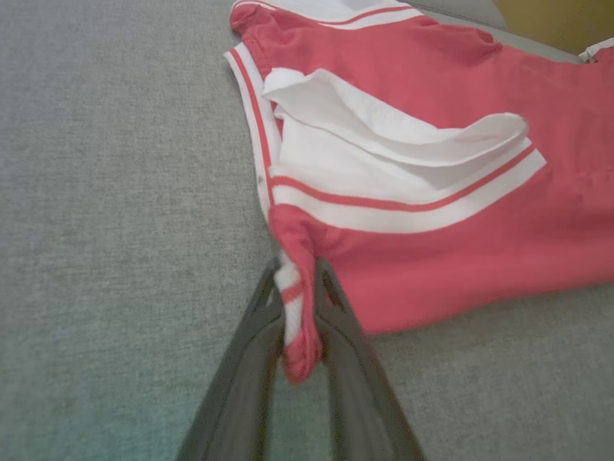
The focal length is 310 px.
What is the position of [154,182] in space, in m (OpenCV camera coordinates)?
(-0.061, -0.019, 0.122)

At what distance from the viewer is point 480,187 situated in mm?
157

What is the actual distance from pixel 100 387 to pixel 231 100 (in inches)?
5.40

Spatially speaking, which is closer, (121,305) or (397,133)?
(121,305)

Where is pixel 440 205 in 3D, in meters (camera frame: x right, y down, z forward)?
(0.062, -0.012, 0.147)

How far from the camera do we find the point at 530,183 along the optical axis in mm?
165

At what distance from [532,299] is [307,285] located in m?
0.121

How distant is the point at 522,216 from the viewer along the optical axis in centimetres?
15.7

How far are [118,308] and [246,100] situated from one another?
0.115m

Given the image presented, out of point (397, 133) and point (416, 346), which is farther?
point (397, 133)

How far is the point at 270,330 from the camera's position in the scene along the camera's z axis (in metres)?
0.078

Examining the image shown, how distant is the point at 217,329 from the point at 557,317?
15.7 cm

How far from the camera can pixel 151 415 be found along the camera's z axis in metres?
0.083

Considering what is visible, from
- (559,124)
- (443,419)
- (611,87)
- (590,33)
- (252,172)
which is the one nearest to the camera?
(443,419)

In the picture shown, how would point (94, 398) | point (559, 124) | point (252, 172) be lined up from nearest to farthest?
1. point (94, 398)
2. point (252, 172)
3. point (559, 124)

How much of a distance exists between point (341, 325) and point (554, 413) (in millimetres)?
114

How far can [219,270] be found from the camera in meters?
0.110

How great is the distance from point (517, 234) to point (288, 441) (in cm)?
14.2

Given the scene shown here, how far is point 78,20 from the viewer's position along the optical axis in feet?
0.558

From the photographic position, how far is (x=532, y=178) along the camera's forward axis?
166 mm

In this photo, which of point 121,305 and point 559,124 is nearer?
point 121,305

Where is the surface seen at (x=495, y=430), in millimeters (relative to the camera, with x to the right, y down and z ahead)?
(70, 74, 112)

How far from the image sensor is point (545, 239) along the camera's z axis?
16.1 centimetres
